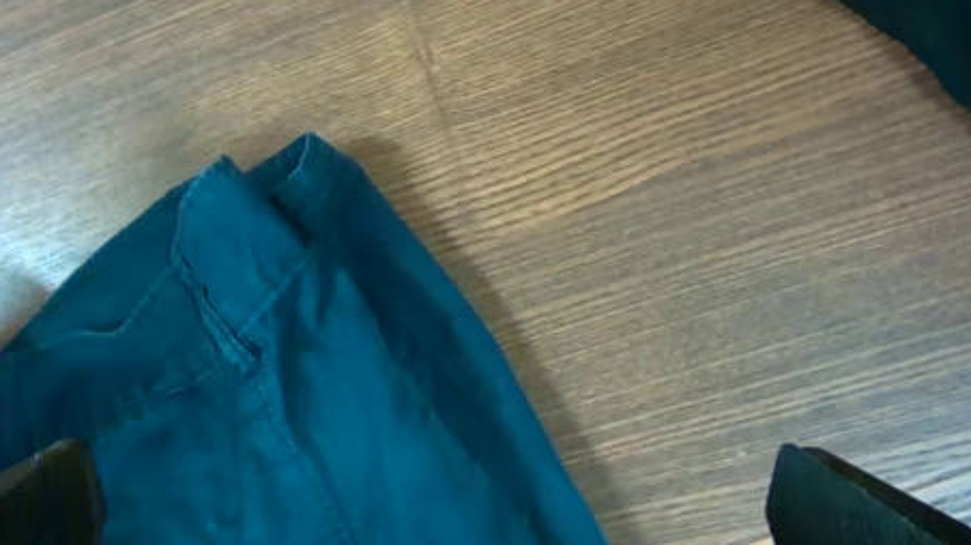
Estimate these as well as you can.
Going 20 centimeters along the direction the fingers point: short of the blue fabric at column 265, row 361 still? no
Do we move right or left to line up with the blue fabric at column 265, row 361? Left, I think.
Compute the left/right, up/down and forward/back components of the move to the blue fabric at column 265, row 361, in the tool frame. Move the gripper 6.6 centimeters left, 7.5 centimeters down and 12.9 centimeters forward.
